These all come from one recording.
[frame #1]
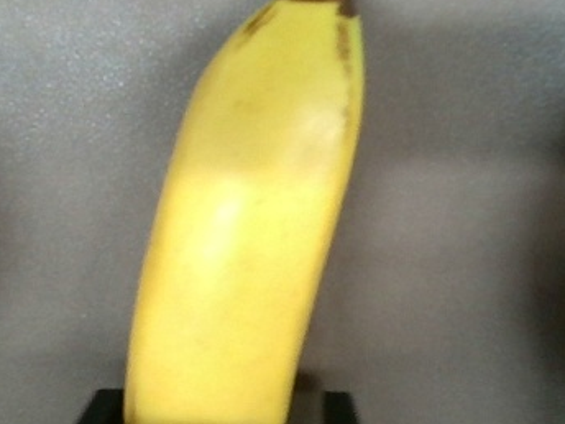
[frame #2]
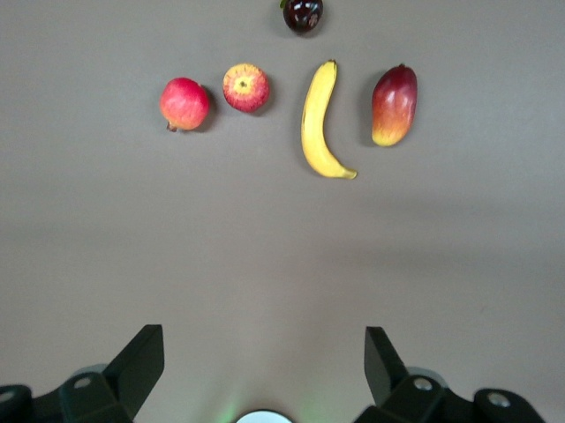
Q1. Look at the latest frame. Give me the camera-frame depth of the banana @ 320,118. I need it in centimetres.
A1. 54.3 cm

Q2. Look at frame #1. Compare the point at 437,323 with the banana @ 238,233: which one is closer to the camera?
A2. the banana @ 238,233

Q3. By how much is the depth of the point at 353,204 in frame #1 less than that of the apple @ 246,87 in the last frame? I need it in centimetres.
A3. 36.3 cm

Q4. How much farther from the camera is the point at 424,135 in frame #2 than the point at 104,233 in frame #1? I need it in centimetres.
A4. 41.4 cm

